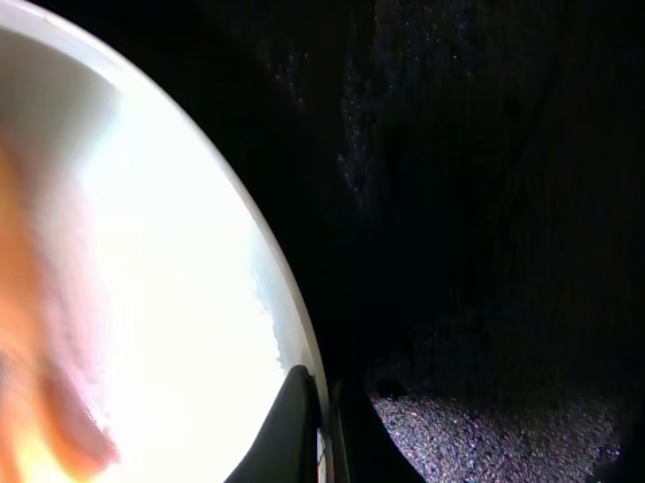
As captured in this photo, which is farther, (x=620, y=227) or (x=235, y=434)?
(x=235, y=434)

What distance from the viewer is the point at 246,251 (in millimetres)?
96

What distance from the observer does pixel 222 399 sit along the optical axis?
10.7 centimetres

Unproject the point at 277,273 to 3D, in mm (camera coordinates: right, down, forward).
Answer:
(-10, 7, 95)

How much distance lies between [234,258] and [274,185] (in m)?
0.019

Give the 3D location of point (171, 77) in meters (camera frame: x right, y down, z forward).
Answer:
(-0.033, -0.036, 0.093)

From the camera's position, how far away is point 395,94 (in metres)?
0.085

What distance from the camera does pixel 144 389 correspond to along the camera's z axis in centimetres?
11.1

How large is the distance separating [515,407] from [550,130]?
2.24 inches

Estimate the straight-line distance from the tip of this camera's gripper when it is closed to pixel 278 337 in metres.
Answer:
0.015

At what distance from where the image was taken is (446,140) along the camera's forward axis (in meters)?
0.085

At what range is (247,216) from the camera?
94mm

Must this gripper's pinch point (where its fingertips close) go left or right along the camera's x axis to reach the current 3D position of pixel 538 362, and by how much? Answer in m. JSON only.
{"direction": "right", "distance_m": 0.047}

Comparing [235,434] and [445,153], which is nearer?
[445,153]

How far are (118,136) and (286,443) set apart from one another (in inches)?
2.95

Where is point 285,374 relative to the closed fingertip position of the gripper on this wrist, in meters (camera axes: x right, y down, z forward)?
(-0.006, -0.003, 0.006)

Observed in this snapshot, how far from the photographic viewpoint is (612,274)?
8.4cm

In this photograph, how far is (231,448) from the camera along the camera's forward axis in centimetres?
11.0

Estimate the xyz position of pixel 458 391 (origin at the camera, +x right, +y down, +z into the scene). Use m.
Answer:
(0.029, 0.032, 0.095)

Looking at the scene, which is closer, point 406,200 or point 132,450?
point 406,200

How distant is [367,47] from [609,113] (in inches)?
1.80

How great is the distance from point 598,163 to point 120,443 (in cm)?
13.0

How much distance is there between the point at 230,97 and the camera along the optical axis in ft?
0.302

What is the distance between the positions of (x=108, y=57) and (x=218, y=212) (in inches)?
1.61
